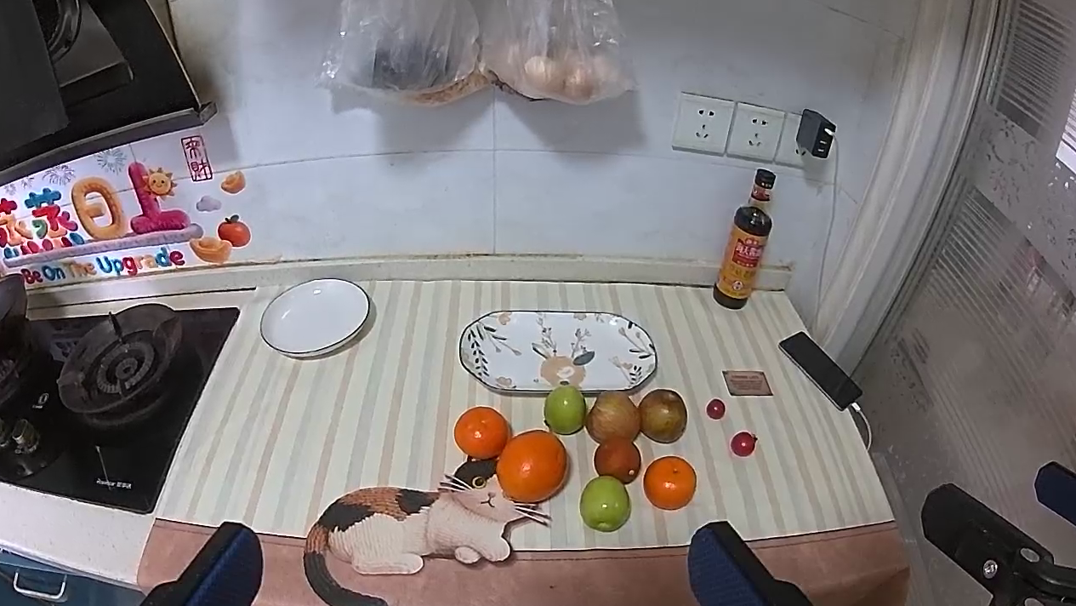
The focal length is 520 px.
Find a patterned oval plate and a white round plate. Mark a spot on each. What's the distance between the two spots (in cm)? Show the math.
Patterned oval plate: at (518, 349), depth ≈ 74.4 cm
White round plate: at (315, 318), depth ≈ 80.2 cm
Gap in the image plane ≈ 32.0 cm
Depth gap = 80.2 - 74.4 = 5.8 cm
Total distance = √(gap in the image plane² + depth gap²) = √(32.0² + 5.8²) = 32.5 cm
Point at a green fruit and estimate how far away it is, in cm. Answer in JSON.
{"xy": [603, 502], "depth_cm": 53.0}
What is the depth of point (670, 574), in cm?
51.1
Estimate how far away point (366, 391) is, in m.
0.706
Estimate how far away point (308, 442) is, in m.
0.649
